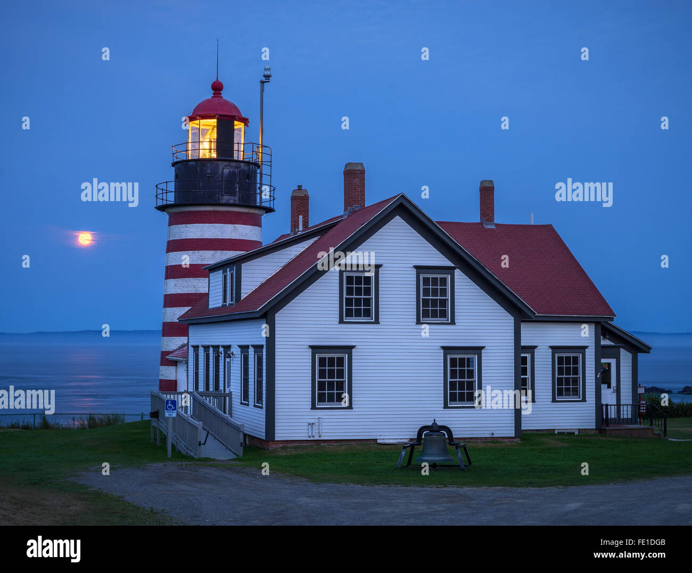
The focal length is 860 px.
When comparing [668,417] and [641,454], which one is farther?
[668,417]

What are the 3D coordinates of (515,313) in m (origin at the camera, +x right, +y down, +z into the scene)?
(5.44, 0.86, 27.61)

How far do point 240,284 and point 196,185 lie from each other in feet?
31.3

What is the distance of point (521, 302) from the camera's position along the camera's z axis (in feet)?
89.8

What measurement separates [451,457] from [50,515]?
383 inches

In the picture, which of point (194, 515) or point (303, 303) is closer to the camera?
point (194, 515)

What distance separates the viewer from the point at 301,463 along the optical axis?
71.9 feet

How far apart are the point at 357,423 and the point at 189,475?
7519mm

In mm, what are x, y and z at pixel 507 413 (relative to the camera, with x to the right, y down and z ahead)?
(5138, 4046, 27266)

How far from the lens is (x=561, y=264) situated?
3297cm

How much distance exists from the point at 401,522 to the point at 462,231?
69.4ft

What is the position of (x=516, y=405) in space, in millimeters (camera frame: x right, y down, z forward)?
(5432, 3780, 27297)

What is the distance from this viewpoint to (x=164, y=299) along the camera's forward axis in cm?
3800

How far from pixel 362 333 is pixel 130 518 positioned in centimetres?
1337

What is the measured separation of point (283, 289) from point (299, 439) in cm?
445

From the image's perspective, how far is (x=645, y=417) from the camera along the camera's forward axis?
38469 mm

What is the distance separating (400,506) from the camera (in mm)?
14586

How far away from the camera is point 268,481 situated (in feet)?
60.4

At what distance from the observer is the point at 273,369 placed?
2500 centimetres

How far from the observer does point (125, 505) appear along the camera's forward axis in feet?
48.9
